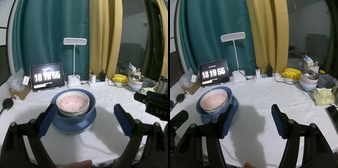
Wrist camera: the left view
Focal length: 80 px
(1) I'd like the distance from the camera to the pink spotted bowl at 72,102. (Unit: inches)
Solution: ~13.3 in
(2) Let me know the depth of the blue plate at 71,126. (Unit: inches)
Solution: ~10.3 in
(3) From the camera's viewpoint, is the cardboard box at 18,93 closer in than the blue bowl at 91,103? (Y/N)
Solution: N
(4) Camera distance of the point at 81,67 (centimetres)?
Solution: ~66.4 cm
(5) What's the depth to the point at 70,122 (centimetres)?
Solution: ~24.9 cm
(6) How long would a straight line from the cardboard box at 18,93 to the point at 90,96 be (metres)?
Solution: ~0.424 m
